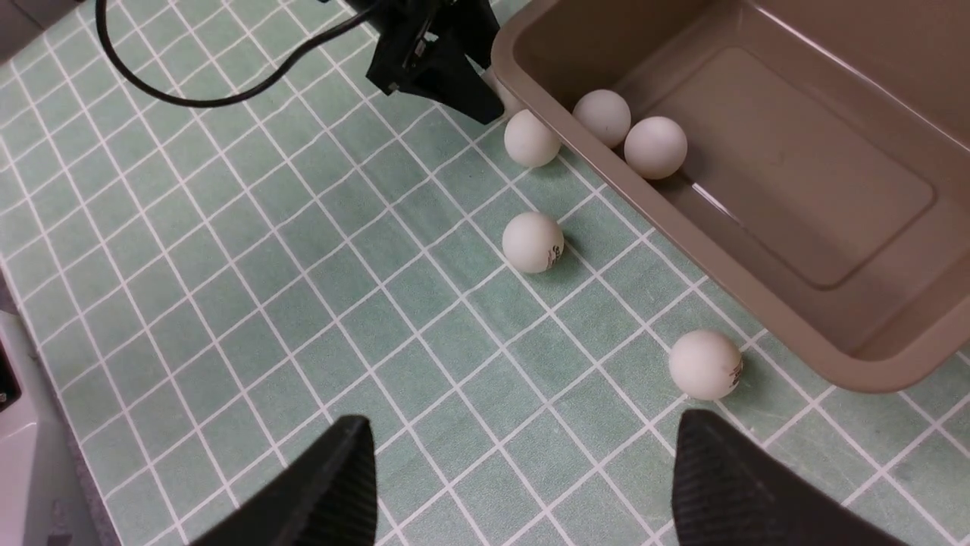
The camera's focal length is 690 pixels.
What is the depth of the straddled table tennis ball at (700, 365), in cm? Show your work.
True size ≈ 3.9 cm
Edge pixels: (669, 365), (742, 365)
Size in pixels = 742 - 669 = 73 px
Distance = focal length · true size / size in pixels = 690 · 3.9 / 73 = 36.9 cm
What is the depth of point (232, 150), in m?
0.563
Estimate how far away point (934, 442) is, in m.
0.374
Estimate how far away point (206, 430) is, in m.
0.473
